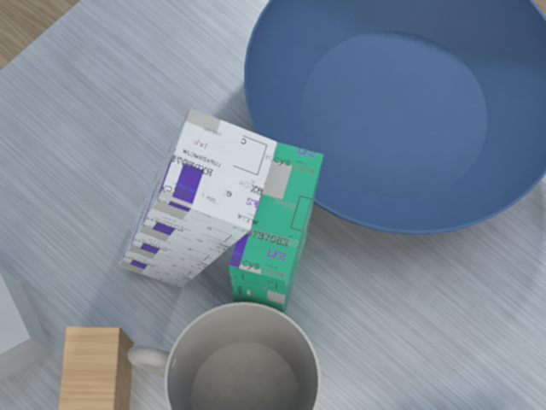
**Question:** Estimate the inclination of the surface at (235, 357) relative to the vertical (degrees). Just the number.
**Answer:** 90

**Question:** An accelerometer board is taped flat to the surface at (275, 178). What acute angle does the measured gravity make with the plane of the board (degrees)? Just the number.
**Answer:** 90

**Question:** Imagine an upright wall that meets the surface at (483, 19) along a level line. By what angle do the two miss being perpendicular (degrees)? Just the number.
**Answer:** 47

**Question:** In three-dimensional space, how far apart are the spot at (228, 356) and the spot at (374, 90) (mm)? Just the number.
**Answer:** 227

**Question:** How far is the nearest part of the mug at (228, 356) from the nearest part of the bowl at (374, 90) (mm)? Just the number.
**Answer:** 81

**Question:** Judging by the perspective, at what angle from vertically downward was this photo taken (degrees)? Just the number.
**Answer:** 19

